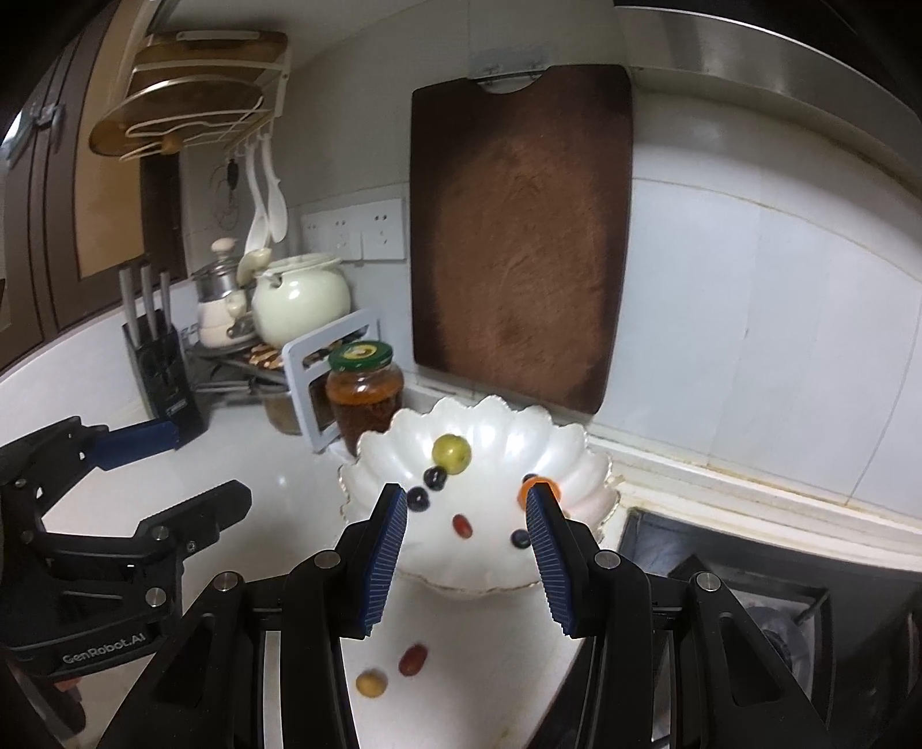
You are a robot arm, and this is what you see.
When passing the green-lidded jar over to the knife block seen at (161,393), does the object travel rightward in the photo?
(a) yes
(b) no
(b)
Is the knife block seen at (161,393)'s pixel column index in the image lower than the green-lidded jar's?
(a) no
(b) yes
(b)
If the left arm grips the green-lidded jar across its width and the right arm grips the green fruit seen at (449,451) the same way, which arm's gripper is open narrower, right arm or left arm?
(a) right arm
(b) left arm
(a)
